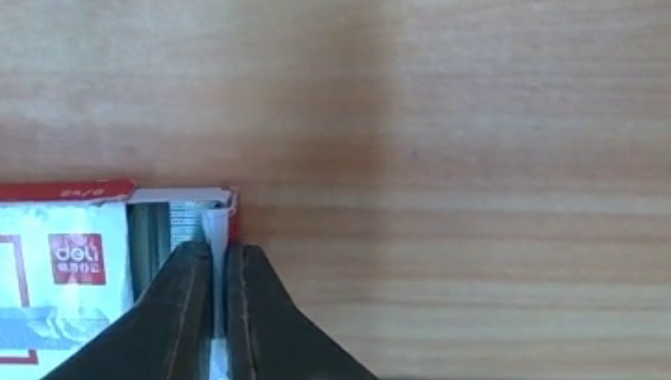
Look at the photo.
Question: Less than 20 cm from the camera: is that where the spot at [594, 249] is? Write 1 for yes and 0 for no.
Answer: 1

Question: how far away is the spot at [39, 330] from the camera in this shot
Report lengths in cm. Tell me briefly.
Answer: The camera is 14.6 cm from the spot at [39, 330].

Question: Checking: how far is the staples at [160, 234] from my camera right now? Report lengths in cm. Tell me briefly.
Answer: It's roughly 14.3 cm from the lens.

